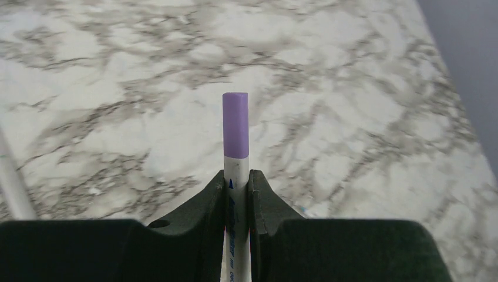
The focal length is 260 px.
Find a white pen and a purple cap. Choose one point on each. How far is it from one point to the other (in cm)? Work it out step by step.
White pen: at (236, 168), depth ~ 11.9 cm
Purple cap: at (236, 124), depth ~ 11.8 cm
Difference in the image plane ~ 2.0 cm
Depth difference = 11.9 - 11.8 = 0.1 cm
Total distance = sqrt(difference in the image plane**2 + depth difference**2) = sqrt(2.0**2 + 0.1**2) = 2.0 cm
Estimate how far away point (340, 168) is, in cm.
33.5
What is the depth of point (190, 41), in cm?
28.7
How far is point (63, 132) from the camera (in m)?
0.216
